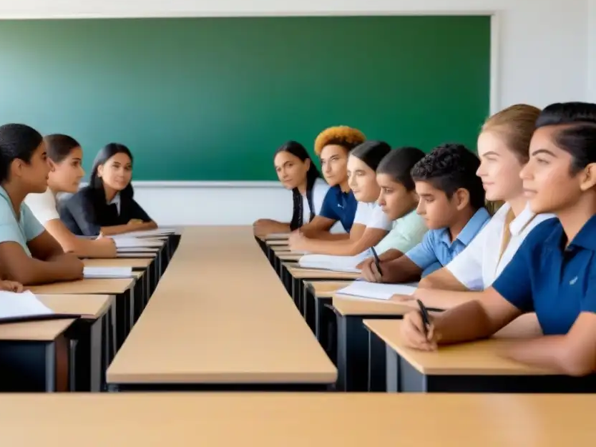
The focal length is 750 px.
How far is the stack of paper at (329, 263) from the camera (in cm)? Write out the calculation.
Endpoints: (299, 260), (368, 257)
Physical size: about 28.8 cm
Size in pixels = sqrt((368 - 299)^2 + (260 - 257)^2) = 69 px
Depth = focal length * physical size / size in pixels = 750 * 28.8 / 69 = 313.0 cm
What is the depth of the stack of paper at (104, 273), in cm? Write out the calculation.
Endpoints: (83, 272), (132, 272)
Physical size: about 18.7 cm
Size in pixels = 132 - 83 = 49 px
Depth = focal length * physical size / size in pixels = 750 * 18.7 / 49 = 286.2 cm
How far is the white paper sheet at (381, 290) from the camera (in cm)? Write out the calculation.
Endpoints: (342, 288), (412, 293)
Physical size: about 22.3 cm
Size in pixels = sqrt((412 - 342)^2 + (293 - 288)^2) = 70 px
Depth = focal length * physical size / size in pixels = 750 * 22.3 / 70 = 238.9 cm
